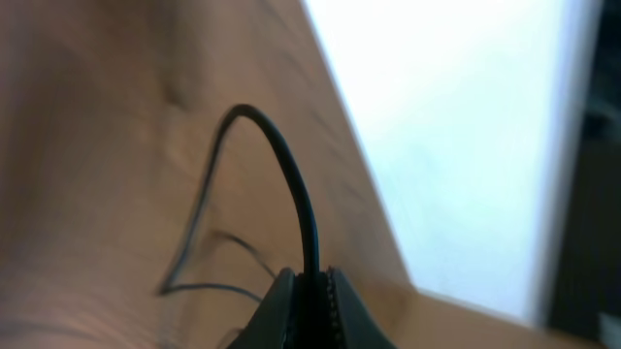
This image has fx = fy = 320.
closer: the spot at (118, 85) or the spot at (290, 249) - The spot at (118, 85)
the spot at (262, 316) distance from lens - 2.6 inches
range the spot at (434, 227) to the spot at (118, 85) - 30.2 inches
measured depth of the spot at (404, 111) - 23.6 inches
